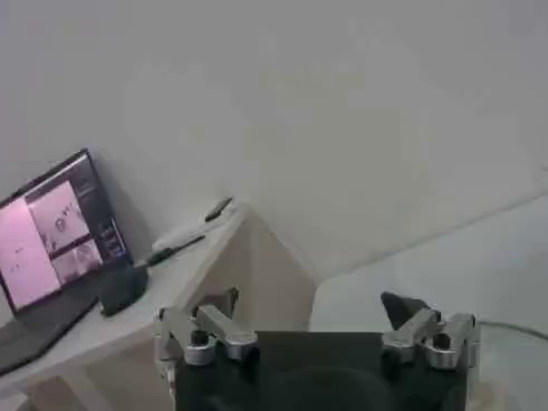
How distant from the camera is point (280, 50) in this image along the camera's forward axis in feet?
1.98

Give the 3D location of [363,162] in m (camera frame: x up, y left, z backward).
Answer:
(0.075, -0.156, -0.635)

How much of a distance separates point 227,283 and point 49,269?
0.37 meters

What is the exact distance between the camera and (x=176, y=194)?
0.74m

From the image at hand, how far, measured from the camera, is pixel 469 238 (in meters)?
0.59

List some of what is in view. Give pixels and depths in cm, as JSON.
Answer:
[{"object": "laptop", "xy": [45, 241], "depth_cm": 78.5}]

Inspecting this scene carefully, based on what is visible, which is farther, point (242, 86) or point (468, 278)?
point (242, 86)

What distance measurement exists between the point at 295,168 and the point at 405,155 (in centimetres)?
19.3

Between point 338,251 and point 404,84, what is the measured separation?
321 mm

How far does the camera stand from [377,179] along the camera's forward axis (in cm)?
64.0

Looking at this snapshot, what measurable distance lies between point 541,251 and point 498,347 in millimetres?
172

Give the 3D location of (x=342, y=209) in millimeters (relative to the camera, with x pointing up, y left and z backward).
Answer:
(-7, -126, -673)

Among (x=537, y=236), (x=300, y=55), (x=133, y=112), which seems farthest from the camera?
(x=133, y=112)

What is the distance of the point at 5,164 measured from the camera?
0.80 meters

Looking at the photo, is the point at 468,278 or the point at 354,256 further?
the point at 354,256

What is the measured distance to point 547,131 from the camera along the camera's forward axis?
55.3 cm

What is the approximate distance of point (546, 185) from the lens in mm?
580

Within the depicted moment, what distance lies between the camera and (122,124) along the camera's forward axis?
712 millimetres
